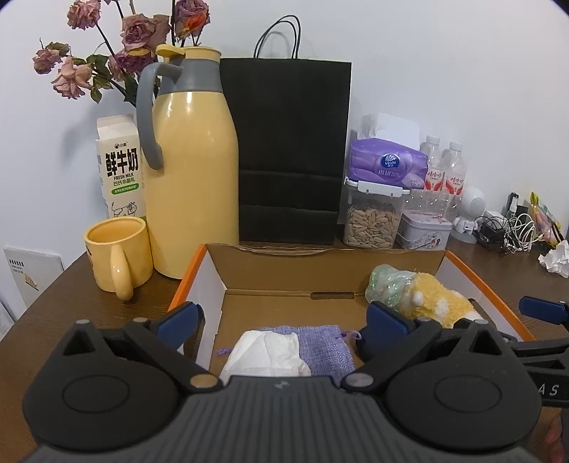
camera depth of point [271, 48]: 43.5 centimeters
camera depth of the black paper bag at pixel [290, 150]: 42.3 centimeters
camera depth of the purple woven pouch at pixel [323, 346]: 22.9 centimeters
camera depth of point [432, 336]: 7.8 centimeters
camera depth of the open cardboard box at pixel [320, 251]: 30.9 centimeters
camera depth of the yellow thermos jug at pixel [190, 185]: 30.2 centimeters
